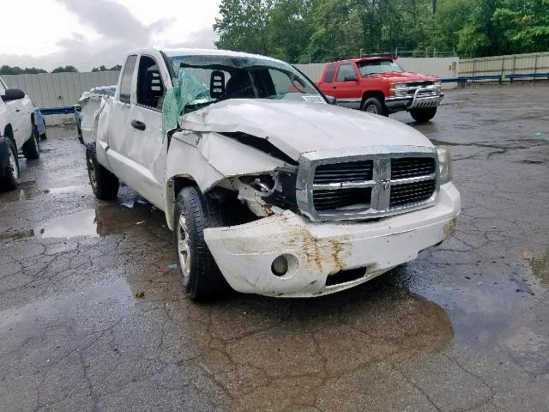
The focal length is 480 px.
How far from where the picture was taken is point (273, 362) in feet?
8.90

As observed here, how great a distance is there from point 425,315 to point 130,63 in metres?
3.85

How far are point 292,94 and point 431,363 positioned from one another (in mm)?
2894

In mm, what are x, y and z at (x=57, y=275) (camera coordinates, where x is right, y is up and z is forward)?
(-1850, -597, 4066)

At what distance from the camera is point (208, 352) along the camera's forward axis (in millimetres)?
2822

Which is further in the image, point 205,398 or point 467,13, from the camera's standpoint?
point 467,13

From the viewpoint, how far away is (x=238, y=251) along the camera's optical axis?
9.00ft

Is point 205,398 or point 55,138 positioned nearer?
point 205,398

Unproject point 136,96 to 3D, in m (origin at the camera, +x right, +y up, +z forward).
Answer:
(-1.35, 1.08, 4.68)

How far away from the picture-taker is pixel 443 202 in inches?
130

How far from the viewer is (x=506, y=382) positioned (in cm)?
245

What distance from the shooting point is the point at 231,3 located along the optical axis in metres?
67.7

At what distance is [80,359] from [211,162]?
1.41m

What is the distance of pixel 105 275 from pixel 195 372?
1729mm

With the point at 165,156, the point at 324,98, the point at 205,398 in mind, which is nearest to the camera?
the point at 205,398

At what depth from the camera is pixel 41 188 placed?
7695 millimetres

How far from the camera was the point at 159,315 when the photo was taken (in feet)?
10.8

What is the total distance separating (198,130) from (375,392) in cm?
198

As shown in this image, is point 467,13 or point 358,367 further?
point 467,13

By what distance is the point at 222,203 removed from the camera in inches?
126

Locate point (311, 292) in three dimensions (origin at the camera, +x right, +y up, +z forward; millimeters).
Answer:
(220, -509, 2812)

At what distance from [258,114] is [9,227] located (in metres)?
3.89

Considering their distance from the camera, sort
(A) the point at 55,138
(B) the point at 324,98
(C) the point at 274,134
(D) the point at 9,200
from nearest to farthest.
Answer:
(C) the point at 274,134
(B) the point at 324,98
(D) the point at 9,200
(A) the point at 55,138
